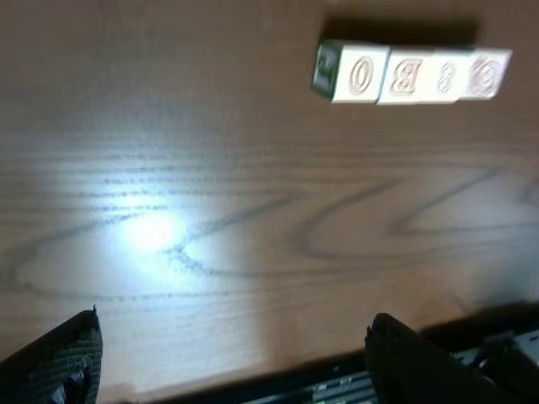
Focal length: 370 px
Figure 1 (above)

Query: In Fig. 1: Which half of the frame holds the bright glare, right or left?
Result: Left
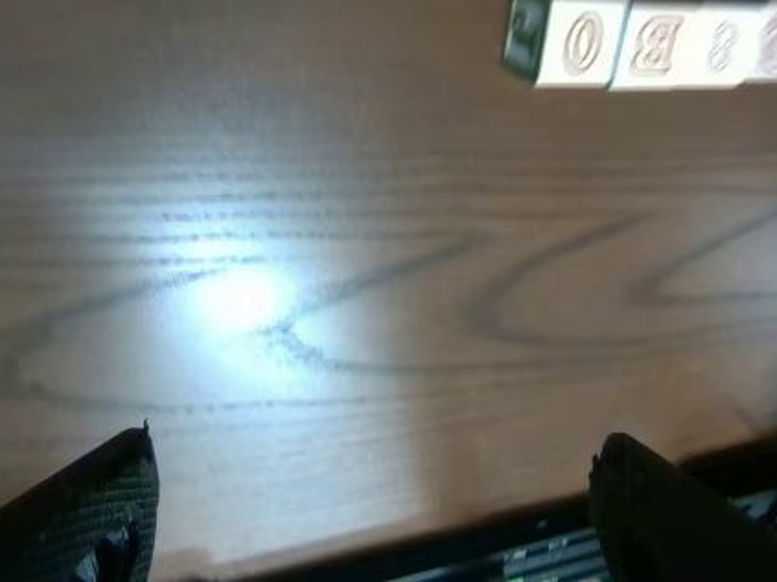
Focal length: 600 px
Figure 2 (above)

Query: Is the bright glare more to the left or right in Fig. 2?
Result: Left
